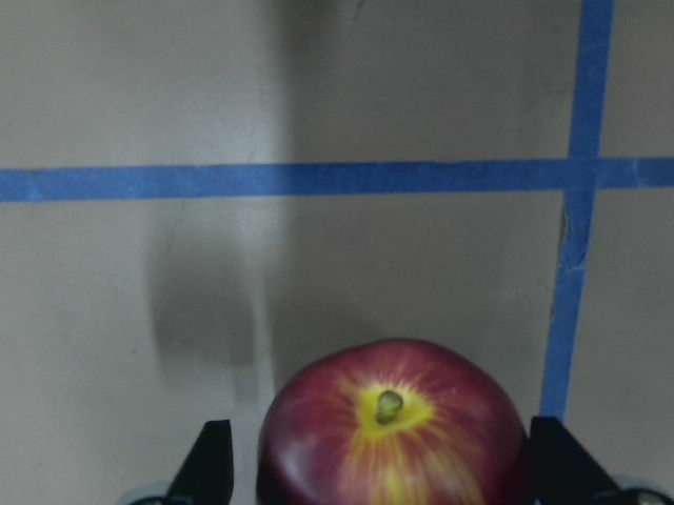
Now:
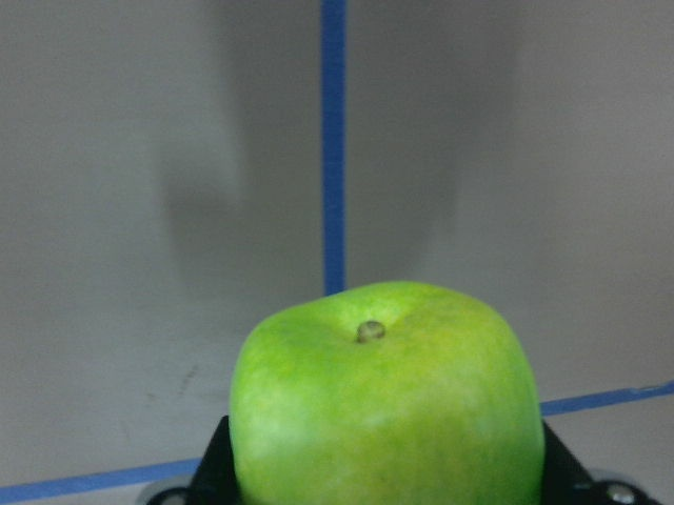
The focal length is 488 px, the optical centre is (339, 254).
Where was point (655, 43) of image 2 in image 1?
out of view
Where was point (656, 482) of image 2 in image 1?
out of view
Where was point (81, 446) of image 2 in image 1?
[169, 104]
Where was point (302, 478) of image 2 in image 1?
out of view
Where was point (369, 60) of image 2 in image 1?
out of view
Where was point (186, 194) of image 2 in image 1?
out of view
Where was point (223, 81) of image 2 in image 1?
out of view
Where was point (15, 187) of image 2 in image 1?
out of view
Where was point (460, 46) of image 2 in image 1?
out of view
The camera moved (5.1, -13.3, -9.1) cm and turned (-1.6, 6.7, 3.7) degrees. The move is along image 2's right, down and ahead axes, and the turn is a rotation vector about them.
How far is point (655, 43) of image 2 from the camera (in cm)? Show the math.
Same point in image 1: out of view, so can't triangulate
Depth by eye ≈ 22.1 cm
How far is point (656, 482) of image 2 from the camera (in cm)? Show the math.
Same point in image 1: out of view, so can't triangulate
Depth by eye ≈ 31.5 cm
